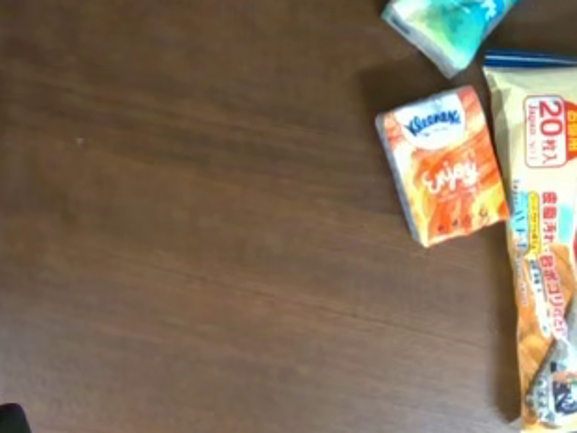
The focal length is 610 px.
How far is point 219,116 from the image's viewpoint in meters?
0.34

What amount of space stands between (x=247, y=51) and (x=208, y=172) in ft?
0.23

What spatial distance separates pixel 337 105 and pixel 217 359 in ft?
0.51

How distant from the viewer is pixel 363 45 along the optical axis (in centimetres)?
33.4

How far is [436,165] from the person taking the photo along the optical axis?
30.9cm

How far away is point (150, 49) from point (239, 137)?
0.217 ft

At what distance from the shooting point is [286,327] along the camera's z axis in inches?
13.55

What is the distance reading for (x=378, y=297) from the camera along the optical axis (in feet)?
1.13

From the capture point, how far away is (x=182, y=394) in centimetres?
34.5

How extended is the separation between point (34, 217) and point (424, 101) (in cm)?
21.5

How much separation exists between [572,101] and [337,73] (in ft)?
0.41

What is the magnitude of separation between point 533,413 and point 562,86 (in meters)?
0.18

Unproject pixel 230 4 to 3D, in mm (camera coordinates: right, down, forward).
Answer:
(-31, -114, 331)

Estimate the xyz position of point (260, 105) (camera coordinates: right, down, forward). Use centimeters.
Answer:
(-1.5, -6.1, 33.5)

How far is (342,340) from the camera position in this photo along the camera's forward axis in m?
0.35

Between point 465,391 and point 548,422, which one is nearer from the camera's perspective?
point 548,422

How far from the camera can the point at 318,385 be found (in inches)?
13.68

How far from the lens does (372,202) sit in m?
0.34

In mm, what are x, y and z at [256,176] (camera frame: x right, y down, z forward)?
(-17, -22, 337)
